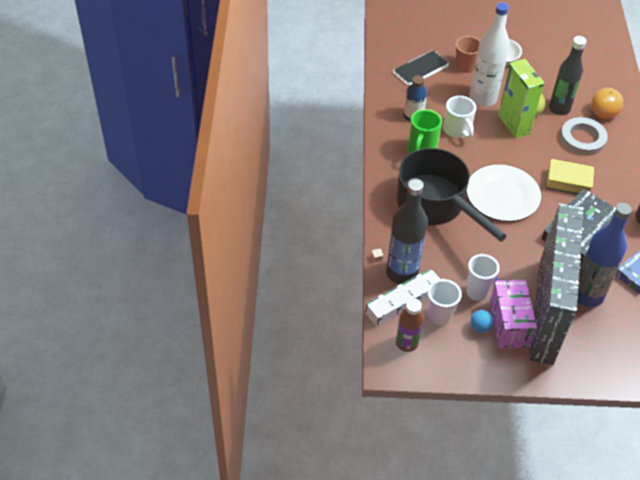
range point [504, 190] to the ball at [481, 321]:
0.44 m
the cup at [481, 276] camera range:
2.18 m
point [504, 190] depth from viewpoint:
2.39 m
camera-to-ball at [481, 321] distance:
2.09 m
